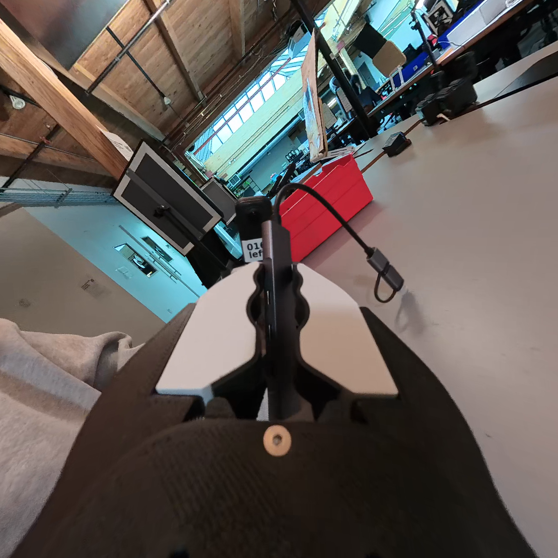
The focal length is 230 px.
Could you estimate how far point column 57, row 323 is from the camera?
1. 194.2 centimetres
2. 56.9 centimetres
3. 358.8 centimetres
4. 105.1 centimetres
3
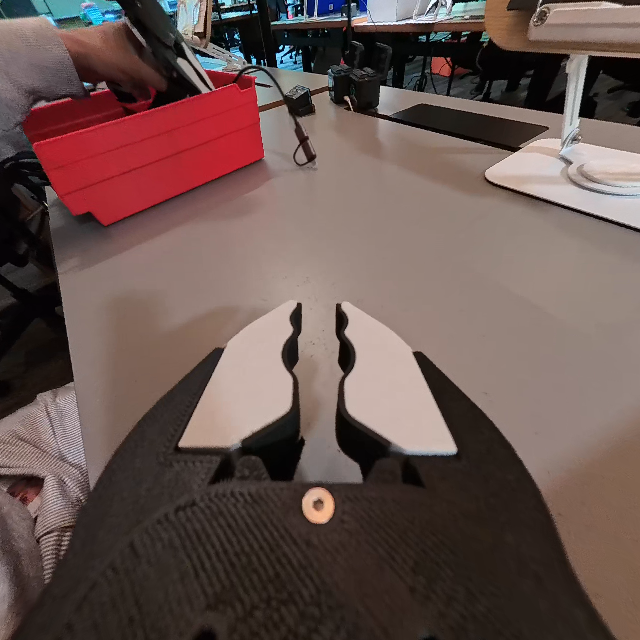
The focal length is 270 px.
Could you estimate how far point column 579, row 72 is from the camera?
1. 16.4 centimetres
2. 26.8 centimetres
2
